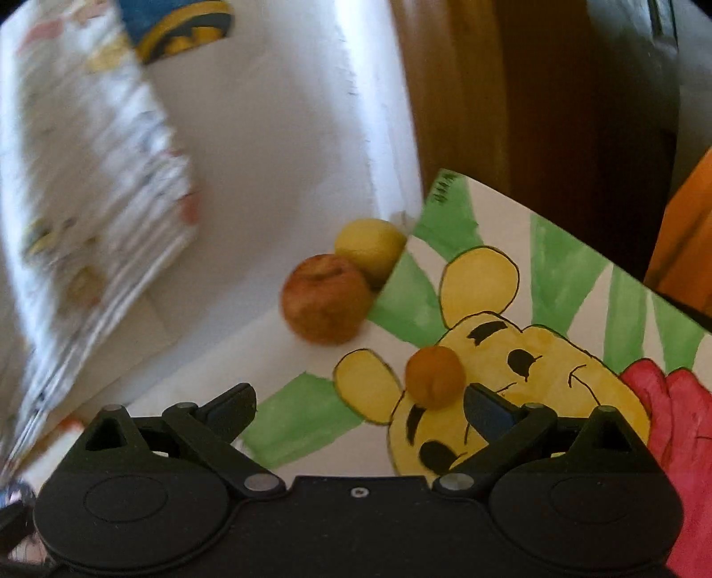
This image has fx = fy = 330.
The bear drawing near <556, 355> is the target; the vertical direction the yellow fruit near <371, 247> needs to travel in the image is down.
For the small orange fruit near <434, 377> versus the yellow fruit near <371, 247> in the camera frame, the vertical direction is down.
To get the yellow fruit near <371, 247> to the position of the reddish apple near <327, 299>, move it in camera terms 3.2 cm left, 4.1 cm down and 2.8 cm back.
The side of the image the bear drawing near <556, 355> must move toward to reach the yellow fruit near <371, 247> is the left.
